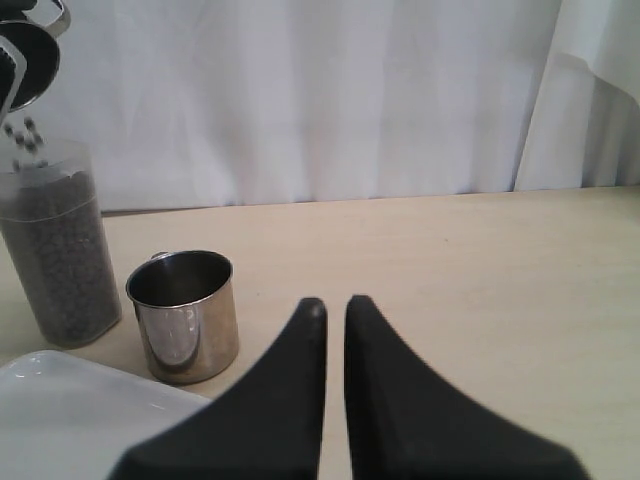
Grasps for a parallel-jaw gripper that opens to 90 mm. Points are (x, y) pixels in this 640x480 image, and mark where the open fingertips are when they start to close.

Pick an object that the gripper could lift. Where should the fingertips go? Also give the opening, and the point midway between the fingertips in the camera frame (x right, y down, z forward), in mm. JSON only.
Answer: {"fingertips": [[127, 319], [237, 289]], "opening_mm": 90, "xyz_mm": [-111, 69, 410]}

